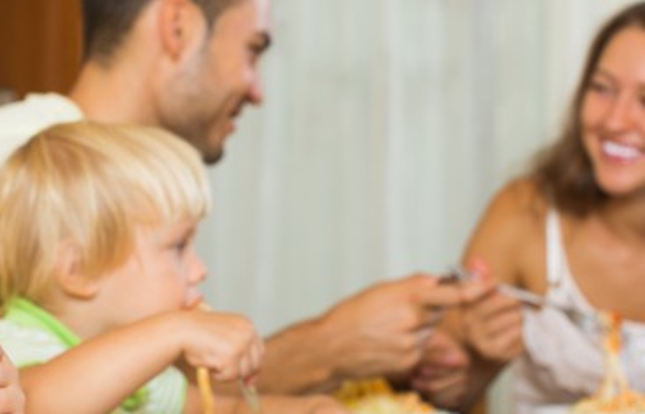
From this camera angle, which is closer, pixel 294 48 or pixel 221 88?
pixel 221 88

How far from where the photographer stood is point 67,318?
1.94m

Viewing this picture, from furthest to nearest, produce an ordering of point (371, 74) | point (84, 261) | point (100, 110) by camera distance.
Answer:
point (371, 74) > point (100, 110) > point (84, 261)

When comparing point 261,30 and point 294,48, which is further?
point 294,48

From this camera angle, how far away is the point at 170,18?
2.87 metres

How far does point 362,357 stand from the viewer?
8.05 feet

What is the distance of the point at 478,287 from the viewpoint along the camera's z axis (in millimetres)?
2482

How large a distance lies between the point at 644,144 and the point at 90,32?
3.46 feet

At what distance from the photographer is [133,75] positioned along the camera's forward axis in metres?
2.84

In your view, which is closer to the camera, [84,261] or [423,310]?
[84,261]

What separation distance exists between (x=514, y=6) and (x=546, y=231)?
2.33 m

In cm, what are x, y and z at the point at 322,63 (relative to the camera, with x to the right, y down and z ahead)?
(0, -50, 566)

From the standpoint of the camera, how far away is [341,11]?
5666mm

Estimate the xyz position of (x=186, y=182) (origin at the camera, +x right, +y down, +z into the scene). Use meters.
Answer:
(-0.16, -0.03, 1.93)

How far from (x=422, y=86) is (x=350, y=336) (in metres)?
3.18

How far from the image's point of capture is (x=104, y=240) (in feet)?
6.21

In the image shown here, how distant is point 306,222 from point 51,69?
1172 millimetres

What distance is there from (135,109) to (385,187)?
9.17 ft

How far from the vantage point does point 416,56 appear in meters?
5.55

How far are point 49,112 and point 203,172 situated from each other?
51cm

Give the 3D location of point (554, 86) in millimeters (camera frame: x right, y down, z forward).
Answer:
(749, -389, 5307)

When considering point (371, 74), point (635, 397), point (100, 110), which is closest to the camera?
point (635, 397)

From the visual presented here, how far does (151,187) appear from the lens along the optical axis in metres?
1.90
